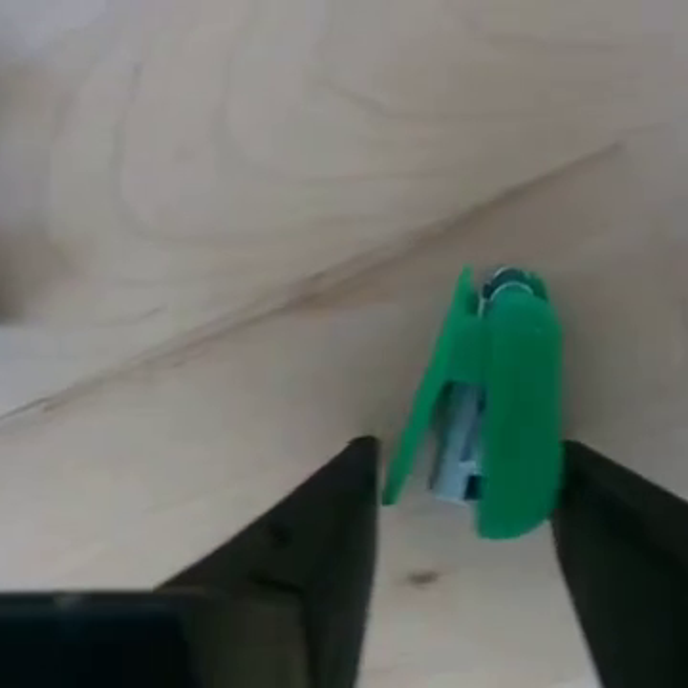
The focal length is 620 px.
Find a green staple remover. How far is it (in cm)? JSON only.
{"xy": [488, 398], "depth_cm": 8.5}
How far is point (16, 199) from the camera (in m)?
0.091
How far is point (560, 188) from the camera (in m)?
0.085
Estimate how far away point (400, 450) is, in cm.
10.0
